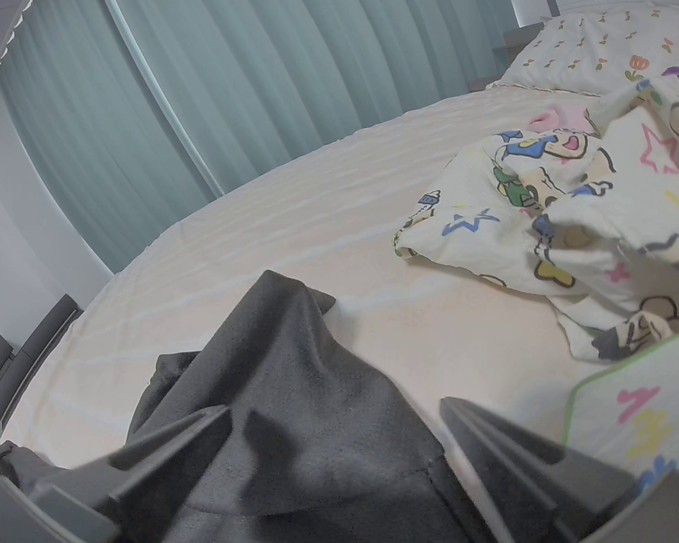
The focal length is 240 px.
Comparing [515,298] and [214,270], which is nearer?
[515,298]

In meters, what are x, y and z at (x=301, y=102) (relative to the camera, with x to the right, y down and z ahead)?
(-0.174, -0.817, 1.036)

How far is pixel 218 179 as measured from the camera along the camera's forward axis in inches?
49.91

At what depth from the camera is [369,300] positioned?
0.14m

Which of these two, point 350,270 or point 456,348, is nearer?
point 456,348

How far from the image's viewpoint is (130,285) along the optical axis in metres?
0.50

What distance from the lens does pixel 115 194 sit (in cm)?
125.1

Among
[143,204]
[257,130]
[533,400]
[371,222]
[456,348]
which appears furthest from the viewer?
[143,204]

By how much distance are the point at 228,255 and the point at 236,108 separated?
114.7cm

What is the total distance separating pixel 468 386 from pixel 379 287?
0.08m

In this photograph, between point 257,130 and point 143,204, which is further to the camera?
point 143,204

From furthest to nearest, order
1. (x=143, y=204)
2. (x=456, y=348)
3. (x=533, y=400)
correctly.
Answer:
(x=143, y=204) > (x=456, y=348) > (x=533, y=400)

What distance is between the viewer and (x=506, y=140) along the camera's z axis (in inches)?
7.14

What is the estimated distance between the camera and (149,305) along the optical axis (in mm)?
307

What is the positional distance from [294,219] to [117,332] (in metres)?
0.33

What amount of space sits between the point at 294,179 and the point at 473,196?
0.48 meters

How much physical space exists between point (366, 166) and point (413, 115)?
480 mm

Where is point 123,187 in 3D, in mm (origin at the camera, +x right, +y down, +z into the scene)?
(-1425, -587, 1231)

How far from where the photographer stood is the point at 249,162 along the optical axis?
1.22m

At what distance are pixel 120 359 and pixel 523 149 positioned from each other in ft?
1.37

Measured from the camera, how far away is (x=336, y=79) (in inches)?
38.26

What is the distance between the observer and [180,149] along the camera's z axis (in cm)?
114.1

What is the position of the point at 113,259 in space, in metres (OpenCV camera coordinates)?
(-1.929, -0.137, 1.599)
